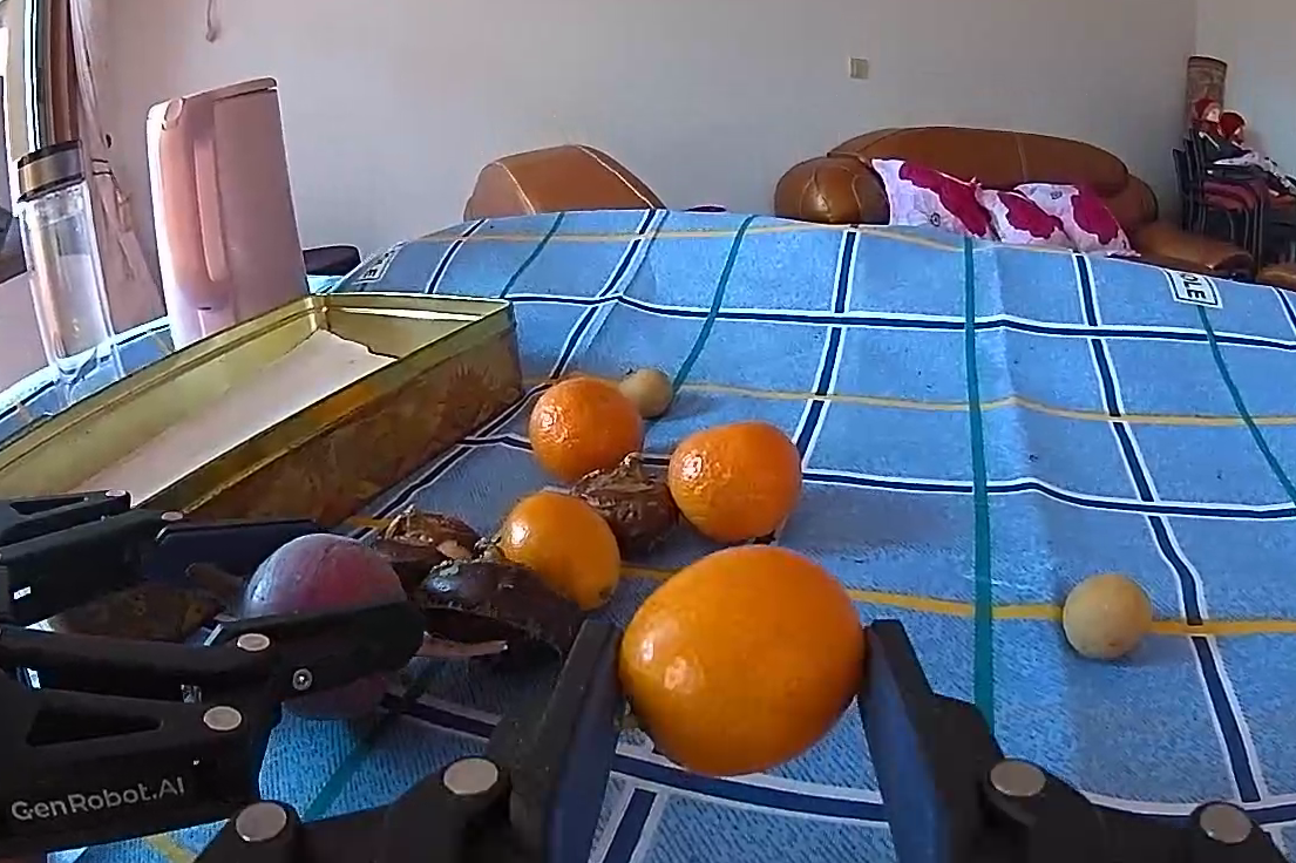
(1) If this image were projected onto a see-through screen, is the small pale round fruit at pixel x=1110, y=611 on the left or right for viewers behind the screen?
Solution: left
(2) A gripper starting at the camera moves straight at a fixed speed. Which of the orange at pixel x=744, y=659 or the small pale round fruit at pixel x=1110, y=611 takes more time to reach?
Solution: the small pale round fruit
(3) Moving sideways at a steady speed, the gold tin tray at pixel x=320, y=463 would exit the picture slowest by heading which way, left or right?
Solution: right
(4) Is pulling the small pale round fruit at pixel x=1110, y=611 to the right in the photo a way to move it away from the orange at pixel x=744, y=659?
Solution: yes
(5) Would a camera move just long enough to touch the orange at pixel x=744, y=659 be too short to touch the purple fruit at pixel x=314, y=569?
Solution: yes
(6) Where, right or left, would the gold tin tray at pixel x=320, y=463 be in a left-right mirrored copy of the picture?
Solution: right
